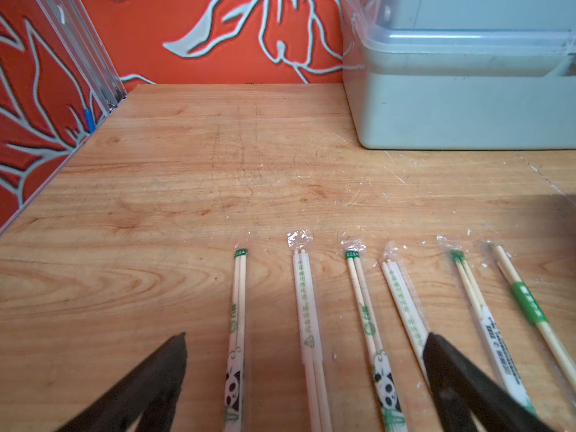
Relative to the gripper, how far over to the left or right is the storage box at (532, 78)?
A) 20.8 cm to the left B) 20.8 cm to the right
B
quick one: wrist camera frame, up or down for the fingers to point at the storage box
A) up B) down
A
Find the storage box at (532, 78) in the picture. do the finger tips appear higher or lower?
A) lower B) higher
A
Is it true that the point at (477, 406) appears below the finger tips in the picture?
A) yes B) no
A
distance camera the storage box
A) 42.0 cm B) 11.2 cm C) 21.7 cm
C
